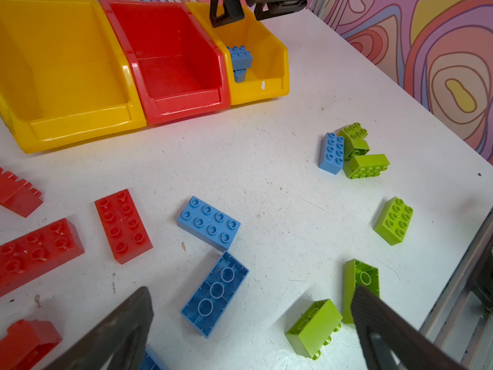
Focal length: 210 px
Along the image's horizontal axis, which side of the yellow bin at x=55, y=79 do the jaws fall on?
Right
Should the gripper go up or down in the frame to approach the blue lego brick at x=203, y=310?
Down
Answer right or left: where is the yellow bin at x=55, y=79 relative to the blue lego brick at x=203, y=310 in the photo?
Left
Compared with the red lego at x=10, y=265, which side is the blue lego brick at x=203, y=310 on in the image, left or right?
Right
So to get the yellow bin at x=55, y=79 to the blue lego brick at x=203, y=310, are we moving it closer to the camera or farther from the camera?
Closer
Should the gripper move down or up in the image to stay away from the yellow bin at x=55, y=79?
Down
